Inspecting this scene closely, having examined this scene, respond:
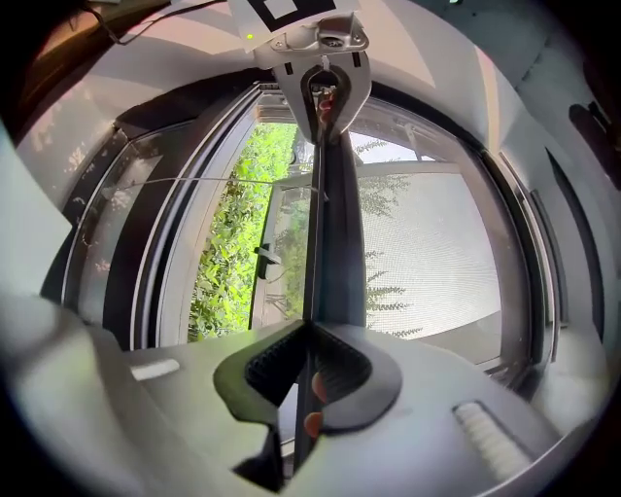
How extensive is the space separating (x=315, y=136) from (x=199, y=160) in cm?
15.2

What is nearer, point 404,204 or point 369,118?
point 369,118

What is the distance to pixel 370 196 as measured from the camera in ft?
1.49

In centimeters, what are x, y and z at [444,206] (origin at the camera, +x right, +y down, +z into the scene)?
(44.4, -13.8, 37.9)

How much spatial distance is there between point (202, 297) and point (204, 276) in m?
0.06

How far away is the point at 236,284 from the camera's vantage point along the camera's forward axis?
0.54m

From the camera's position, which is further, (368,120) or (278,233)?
(278,233)

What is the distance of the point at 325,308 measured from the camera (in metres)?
0.11

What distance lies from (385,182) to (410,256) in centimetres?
26.9

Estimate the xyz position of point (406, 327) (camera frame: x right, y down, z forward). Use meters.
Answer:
(0.252, 0.207, 0.320)

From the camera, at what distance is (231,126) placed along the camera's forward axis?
7.25 inches

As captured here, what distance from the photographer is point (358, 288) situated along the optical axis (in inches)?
4.37

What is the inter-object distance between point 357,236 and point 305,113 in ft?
0.49

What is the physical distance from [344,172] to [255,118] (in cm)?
41.0

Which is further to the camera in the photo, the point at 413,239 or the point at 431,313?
the point at 413,239

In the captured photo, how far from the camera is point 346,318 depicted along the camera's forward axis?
10.5cm

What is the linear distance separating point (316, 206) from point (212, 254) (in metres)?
0.41

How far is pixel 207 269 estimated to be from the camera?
38.4 centimetres

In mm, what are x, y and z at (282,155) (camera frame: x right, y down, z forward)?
(-230, -763, 1075)

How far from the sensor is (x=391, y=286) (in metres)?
0.36

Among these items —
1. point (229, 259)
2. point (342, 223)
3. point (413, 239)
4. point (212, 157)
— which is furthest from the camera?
point (229, 259)

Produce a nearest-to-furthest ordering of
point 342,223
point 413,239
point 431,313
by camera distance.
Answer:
point 342,223 < point 431,313 < point 413,239

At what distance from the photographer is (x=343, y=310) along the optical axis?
0.352 feet
